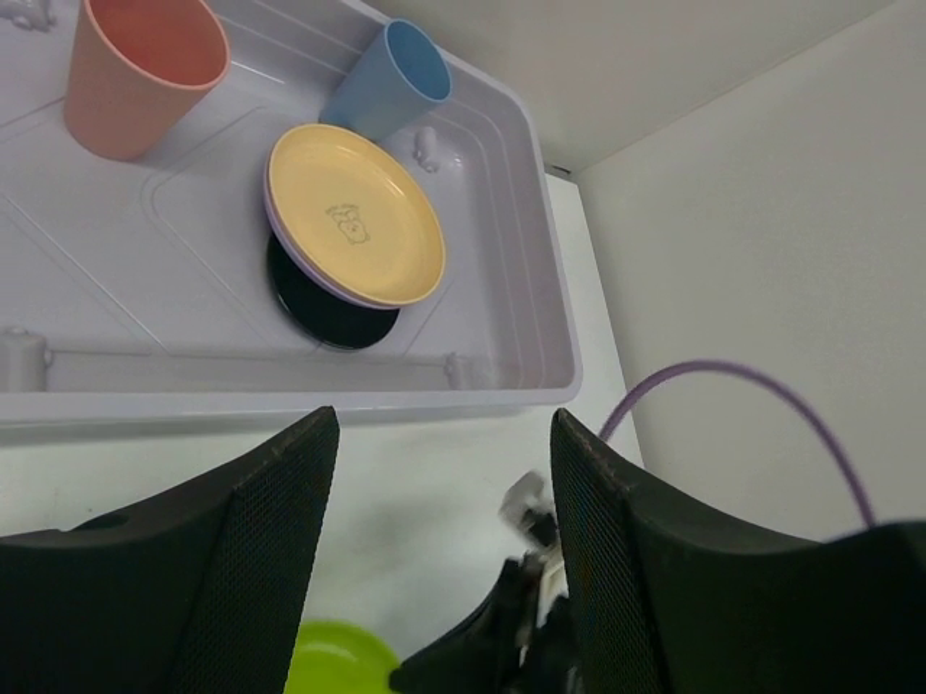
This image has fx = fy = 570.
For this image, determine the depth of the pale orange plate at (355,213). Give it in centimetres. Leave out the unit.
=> 56.8
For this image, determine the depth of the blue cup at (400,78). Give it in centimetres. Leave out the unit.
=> 51.6
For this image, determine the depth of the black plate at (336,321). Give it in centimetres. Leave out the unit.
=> 53.1
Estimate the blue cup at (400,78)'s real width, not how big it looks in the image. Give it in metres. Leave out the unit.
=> 0.074
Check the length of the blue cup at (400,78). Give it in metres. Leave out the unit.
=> 0.116
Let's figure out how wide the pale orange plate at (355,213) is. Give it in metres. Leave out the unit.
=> 0.197
